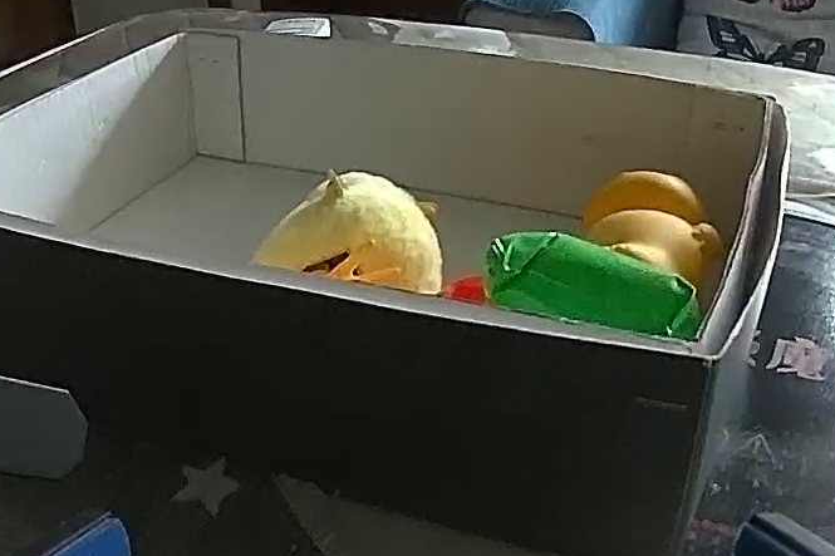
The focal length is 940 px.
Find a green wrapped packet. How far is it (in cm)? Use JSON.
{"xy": [588, 280], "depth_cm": 23.2}
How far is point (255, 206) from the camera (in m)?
0.410
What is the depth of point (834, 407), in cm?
28.7
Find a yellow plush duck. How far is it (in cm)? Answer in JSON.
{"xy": [363, 227], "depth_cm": 28.4}
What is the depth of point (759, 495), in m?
0.255
